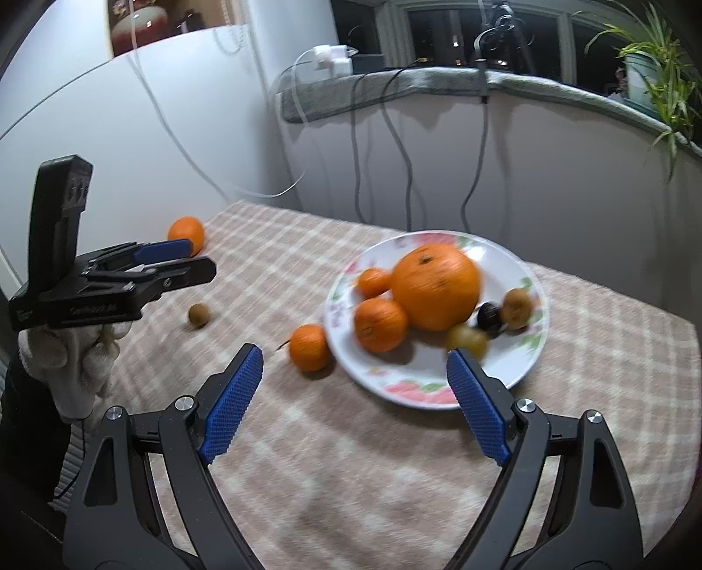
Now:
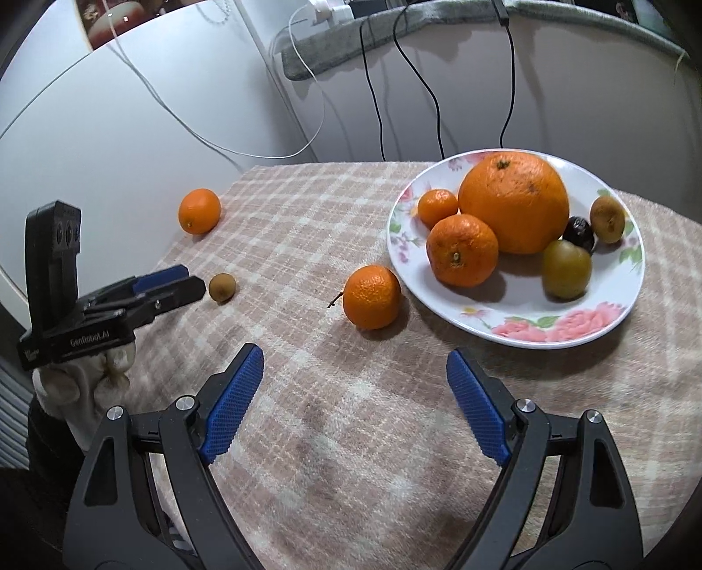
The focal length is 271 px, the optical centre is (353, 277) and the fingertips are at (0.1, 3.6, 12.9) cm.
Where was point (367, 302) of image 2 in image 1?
[303, 353]
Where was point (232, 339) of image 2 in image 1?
[203, 359]
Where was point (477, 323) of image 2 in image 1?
[376, 380]
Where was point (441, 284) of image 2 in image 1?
[360, 347]
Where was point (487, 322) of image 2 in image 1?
[385, 381]
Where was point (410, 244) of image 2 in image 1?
[343, 312]
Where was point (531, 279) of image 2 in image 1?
[435, 350]
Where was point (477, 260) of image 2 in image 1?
[384, 335]
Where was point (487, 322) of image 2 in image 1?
[386, 380]
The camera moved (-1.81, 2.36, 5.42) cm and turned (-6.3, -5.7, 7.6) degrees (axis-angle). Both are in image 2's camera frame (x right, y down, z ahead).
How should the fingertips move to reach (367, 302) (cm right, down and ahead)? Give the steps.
Same point in image 1: (303, 353)
Lens distortion: small
Corrected for the turn = (303, 353) rotated by (6.3, 5.7, -7.6) degrees = (339, 325)
Disparity in x = 339 - 367 = -28 px
Pixels from centre = 339 - 353 = -14 px
Depth = (focal length * move right - pixels from centre * move ahead) / disparity = (271 * (-1.81) - (-14) * 5.42) / (-28) = (-490.51 - (-75.88)) / (-28) = -414.63 / (-28) = 14.8 cm
Right of the camera = (x - centre x) * depth / focal length = (367 - 353) * 14.8 / 271 = 0.8 cm
Down from the camera = (y - centre y) * depth / focal length = (302 - 277) * 14.8 / 271 = 1.4 cm
Offset = (right, down, depth) - fingertips = (0.8, 1.4, 14.8) - (0.1, 3.6, 12.9) = (0.7, -2.2, 1.9) cm
Is that point where the fingertips would close? no
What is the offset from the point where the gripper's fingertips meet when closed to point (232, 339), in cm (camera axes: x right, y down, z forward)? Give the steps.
Same point in image 1: (203, 359)
Lens distortion: too large to triangulate
Depth ~ 19.6 cm
Right of the camera ~ -9.6 cm
Down from the camera ~ 5.0 cm
Offset = (right, down, depth) - fingertips = (-9.6, 5.0, 19.6) - (0.1, 3.6, 12.9) = (-9.7, 1.4, 6.7) cm
Is that point where the fingertips would close? no
